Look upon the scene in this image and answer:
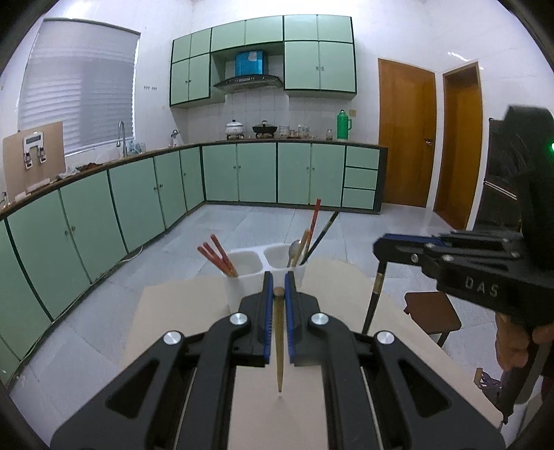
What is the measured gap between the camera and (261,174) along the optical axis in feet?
7.75

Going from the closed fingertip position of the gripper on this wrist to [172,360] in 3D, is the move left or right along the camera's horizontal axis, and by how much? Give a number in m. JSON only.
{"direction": "left", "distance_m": 0.035}

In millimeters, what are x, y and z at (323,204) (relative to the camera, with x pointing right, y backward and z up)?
(512, -2357, 258)

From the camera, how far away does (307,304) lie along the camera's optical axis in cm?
9.3

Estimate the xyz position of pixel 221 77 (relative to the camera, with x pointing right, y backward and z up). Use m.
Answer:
(-0.768, -2.293, 2.022)

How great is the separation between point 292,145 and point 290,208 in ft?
2.37

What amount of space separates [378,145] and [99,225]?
8.538 feet

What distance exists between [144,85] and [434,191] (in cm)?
402.9

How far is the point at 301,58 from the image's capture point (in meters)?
1.78

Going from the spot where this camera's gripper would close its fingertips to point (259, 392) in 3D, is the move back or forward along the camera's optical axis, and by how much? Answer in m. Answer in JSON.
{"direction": "forward", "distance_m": 0.115}

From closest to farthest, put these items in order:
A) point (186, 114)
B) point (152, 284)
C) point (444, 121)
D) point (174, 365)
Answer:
point (174, 365) < point (152, 284) < point (444, 121) < point (186, 114)

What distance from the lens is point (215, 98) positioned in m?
2.30

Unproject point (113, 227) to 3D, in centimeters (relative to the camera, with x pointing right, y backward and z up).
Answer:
(-121.4, -121.6, -0.8)

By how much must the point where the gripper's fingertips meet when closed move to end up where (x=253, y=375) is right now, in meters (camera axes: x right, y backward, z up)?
(-0.038, -0.143, -0.198)

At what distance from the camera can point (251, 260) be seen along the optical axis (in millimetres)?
384

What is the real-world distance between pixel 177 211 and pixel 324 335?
2223 millimetres

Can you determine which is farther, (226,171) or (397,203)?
(397,203)

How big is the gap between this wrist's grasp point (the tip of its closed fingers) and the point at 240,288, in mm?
228

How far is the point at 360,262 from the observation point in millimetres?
1433

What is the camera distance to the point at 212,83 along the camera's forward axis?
6.987 feet

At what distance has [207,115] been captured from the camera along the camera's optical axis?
266.4cm

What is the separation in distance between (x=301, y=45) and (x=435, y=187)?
2.54 metres

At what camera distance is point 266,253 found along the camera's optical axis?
39.5cm

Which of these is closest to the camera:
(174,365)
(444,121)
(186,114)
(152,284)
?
(174,365)

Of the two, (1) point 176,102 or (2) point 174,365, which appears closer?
(2) point 174,365

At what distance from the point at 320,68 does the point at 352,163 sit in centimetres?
112.3

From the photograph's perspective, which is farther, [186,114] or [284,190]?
[186,114]
